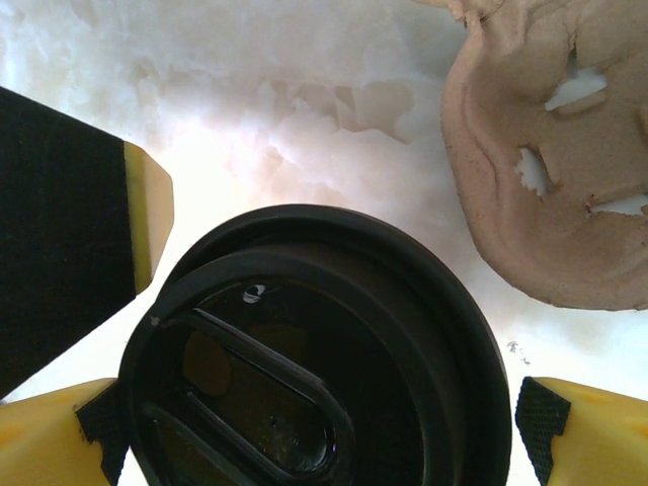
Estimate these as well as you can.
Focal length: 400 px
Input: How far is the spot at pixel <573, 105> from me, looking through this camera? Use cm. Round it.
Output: 16
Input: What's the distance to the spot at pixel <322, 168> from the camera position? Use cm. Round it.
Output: 20
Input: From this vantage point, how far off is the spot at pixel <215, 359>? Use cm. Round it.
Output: 9
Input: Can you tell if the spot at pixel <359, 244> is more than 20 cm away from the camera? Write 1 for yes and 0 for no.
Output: 0
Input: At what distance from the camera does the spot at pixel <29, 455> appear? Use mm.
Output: 63
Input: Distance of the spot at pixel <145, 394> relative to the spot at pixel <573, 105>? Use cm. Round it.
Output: 18
